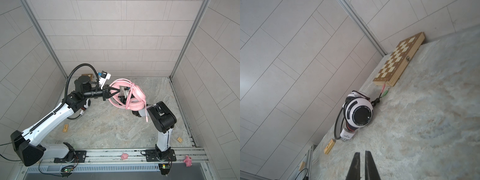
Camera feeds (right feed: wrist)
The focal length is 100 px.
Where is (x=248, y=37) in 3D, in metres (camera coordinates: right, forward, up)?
(-0.519, 0.519, 0.228)

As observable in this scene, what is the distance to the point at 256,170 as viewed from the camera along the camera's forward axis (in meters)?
0.575

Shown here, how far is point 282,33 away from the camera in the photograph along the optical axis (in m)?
0.558

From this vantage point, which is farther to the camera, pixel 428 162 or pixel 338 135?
pixel 338 135

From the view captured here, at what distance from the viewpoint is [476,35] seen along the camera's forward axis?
26.5 centimetres

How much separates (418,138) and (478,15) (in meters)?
0.355

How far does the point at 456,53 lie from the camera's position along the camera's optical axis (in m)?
0.276

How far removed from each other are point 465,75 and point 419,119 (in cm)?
12.8

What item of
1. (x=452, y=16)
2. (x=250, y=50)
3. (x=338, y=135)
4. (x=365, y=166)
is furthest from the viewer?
(x=250, y=50)

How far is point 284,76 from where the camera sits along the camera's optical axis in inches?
22.66

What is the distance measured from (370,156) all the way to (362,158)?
247mm

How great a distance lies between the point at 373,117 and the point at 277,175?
0.717 m

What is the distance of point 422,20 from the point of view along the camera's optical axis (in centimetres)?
40.5

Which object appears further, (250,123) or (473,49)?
(250,123)

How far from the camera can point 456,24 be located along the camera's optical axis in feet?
1.112

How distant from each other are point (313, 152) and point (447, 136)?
64.6 cm

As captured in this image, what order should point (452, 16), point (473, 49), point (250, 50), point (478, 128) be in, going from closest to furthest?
1. point (478, 128)
2. point (473, 49)
3. point (452, 16)
4. point (250, 50)

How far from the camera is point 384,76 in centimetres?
42.9

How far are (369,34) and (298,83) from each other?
49.6cm

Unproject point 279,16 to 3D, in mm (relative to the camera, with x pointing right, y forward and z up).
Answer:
(-392, 547, 334)

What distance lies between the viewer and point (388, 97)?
375 mm

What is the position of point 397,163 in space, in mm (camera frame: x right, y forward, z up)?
(81, 211, -146)

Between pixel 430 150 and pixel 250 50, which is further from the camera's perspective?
pixel 250 50
